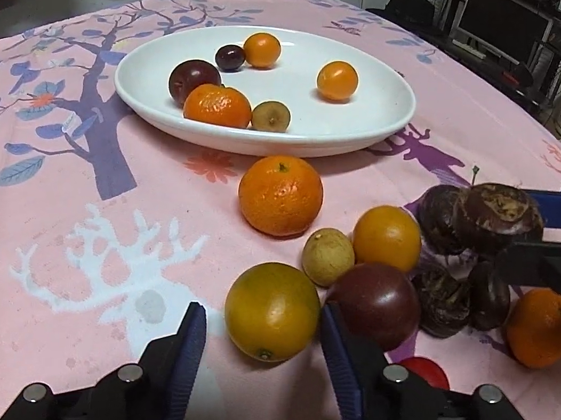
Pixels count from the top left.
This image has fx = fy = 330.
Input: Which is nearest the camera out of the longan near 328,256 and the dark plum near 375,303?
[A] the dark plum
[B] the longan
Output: [A] the dark plum
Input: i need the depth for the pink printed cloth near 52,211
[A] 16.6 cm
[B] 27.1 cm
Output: [A] 16.6 cm
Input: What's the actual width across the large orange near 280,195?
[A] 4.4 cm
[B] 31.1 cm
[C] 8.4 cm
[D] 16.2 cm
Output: [A] 4.4 cm
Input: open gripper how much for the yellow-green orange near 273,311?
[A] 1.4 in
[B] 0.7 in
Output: [A] 1.4 in
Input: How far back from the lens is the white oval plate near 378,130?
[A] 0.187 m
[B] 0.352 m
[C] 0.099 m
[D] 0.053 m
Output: [A] 0.187 m
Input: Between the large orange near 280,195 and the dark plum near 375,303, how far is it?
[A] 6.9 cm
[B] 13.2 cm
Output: [A] 6.9 cm
